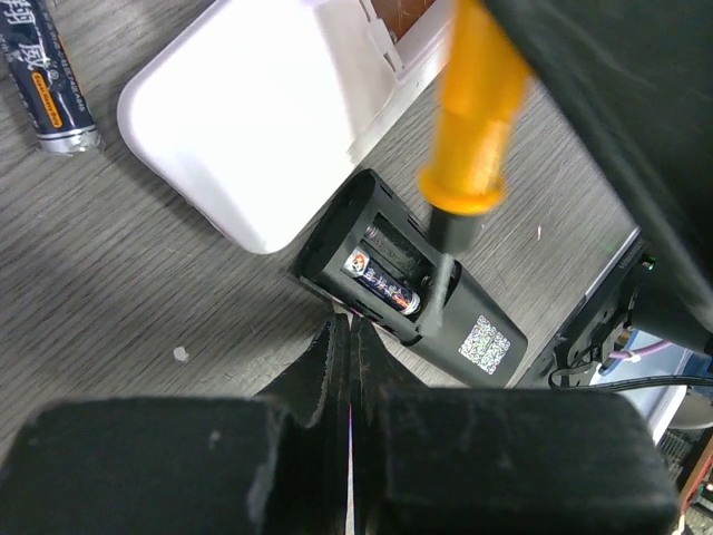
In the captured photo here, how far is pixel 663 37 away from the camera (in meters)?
0.057

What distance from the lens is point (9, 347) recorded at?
92 mm

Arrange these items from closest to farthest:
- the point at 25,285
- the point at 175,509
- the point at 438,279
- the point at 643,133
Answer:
the point at 175,509 < the point at 643,133 < the point at 25,285 < the point at 438,279

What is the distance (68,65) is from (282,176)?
0.045 meters

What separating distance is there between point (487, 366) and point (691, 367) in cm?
65.8

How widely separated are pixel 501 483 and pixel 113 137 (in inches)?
3.82

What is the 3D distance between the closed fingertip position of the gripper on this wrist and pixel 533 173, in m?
0.121

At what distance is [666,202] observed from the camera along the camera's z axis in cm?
6.9

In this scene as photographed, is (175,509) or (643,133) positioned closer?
(175,509)

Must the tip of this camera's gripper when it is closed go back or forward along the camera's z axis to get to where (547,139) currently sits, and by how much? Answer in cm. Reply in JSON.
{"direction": "forward", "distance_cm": 5.5}

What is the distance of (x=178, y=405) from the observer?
0.034 metres

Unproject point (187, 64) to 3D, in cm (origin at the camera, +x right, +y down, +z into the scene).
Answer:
(-3.2, -3.8, 8.1)

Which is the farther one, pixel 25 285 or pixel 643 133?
pixel 25 285

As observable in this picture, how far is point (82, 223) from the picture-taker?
0.307 ft

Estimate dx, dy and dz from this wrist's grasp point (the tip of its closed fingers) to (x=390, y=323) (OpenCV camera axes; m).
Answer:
(0.015, 0.001, 0.006)

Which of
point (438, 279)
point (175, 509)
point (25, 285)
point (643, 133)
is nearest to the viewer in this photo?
point (175, 509)

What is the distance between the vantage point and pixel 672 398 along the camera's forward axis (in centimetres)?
64.0

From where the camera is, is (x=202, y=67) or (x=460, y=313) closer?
(x=202, y=67)

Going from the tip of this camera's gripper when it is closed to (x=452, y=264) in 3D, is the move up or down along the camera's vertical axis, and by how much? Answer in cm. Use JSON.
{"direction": "up", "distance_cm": 2.0}

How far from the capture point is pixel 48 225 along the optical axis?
8.9 cm

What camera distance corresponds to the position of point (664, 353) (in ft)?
1.804

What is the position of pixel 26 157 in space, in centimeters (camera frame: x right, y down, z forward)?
(-6.4, -2.2, 8.4)

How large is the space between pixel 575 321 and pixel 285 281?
0.814 ft

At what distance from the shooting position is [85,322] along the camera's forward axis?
100 mm

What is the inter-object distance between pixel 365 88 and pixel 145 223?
0.061m

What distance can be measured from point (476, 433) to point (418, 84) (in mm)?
107

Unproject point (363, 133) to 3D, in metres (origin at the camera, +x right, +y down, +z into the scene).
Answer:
(0.002, -0.035, 0.112)
